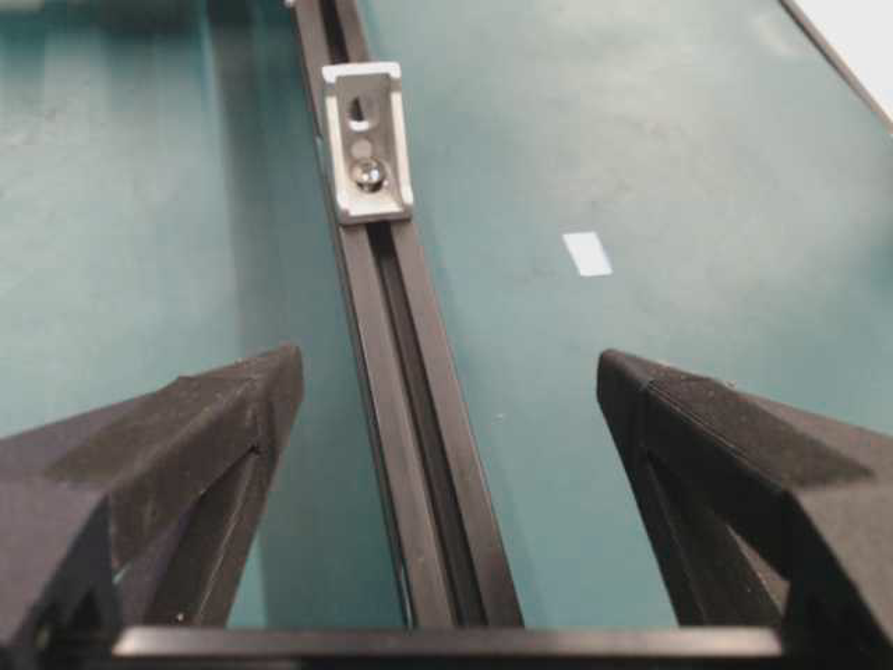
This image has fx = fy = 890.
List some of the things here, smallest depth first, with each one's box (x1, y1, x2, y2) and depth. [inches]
black aluminum extrusion rail: [294, 0, 523, 627]; 6.4 in
silver metal corner bracket: [322, 63, 413, 225]; 8.7 in
white tape piece: [562, 232, 613, 276]; 10.7 in

